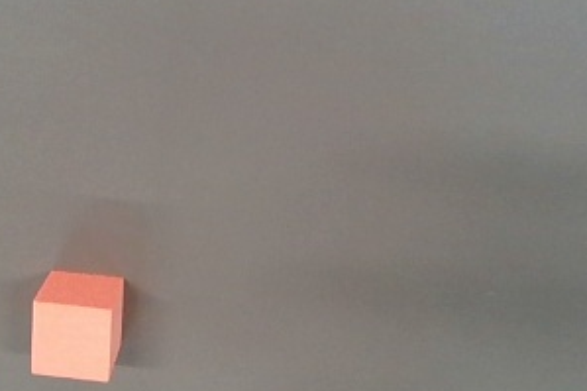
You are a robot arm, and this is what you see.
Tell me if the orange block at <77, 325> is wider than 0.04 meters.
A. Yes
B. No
A.

